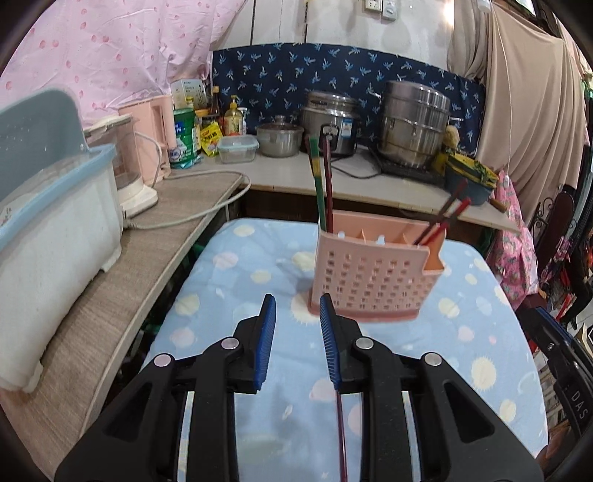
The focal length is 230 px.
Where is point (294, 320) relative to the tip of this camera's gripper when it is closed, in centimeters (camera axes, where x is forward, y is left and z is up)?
(19.2, 0.5, -8.4)

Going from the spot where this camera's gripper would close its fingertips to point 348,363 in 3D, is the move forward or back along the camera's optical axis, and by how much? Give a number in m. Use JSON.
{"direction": "back", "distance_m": 0.059}

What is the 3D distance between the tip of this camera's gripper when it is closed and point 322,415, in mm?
192

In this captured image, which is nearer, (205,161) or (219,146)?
(219,146)

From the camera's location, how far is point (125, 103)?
462 millimetres

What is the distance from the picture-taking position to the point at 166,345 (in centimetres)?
26.4

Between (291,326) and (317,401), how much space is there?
4.69 inches

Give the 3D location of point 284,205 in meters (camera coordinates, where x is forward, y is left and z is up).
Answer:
(0.784, 0.043, 0.119)

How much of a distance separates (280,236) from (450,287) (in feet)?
1.25

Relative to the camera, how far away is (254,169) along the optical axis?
712mm

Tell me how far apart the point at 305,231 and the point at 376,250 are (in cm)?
27.1

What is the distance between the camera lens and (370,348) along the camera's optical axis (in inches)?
2.90

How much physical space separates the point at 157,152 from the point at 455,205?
954mm

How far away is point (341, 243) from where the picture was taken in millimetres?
252

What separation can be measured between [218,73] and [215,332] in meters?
1.21

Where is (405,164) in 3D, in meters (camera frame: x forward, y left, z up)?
(0.756, -0.406, 0.284)

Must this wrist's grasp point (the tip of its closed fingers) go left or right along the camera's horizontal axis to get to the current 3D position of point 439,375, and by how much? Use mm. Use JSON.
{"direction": "right", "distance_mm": 47}

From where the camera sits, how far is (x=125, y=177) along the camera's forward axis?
0.43 metres

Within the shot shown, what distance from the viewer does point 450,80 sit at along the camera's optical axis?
75.1 cm

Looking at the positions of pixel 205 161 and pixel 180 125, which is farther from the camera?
pixel 205 161

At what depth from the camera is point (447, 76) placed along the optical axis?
2.439 ft

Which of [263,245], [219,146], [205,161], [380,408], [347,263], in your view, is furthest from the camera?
[205,161]

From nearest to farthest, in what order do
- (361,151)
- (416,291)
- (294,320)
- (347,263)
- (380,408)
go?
(380,408), (347,263), (416,291), (294,320), (361,151)

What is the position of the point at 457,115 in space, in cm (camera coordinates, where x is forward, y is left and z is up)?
(81.9, -81.7, 64.0)

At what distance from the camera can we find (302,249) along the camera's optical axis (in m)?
0.46

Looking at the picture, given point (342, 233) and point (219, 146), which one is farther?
point (219, 146)

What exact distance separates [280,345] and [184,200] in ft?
1.23
